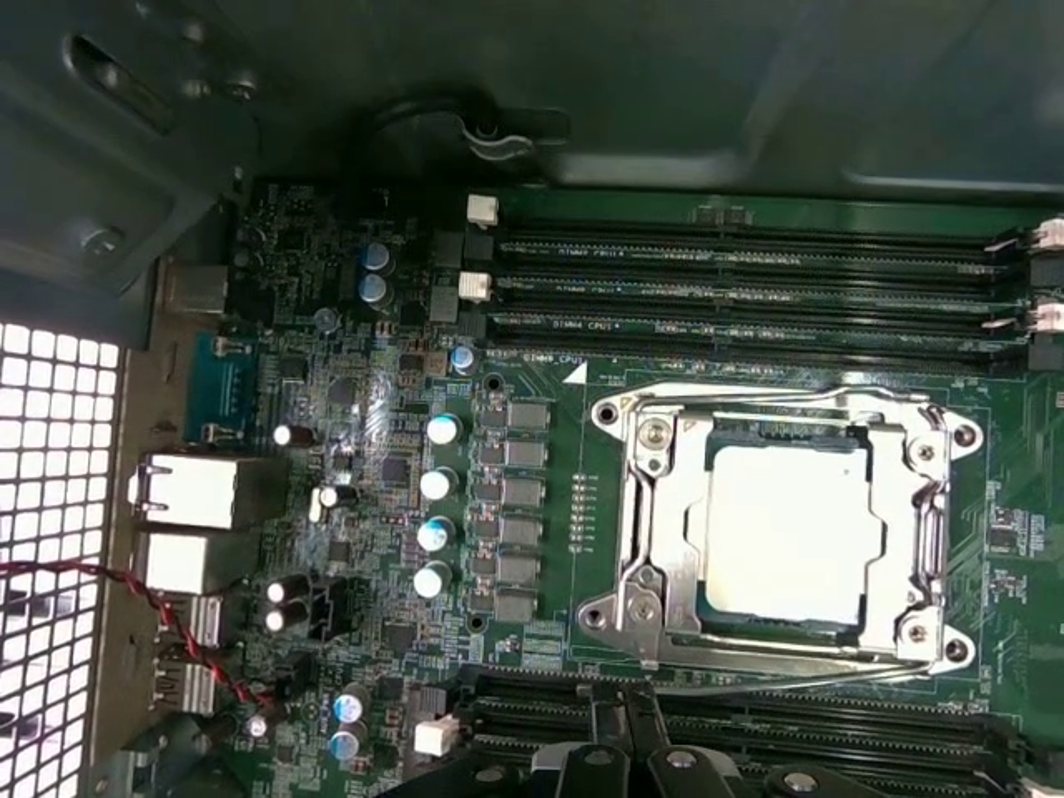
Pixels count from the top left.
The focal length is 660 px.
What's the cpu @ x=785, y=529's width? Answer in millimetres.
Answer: Roughly 44 millimetres.
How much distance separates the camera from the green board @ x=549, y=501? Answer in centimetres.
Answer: Roughly 18 centimetres.
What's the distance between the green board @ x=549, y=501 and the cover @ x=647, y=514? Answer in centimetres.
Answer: Roughly 3 centimetres.
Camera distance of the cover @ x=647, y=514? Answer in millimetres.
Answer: Roughly 174 millimetres.
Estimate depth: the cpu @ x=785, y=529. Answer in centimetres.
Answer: Roughly 17 centimetres.
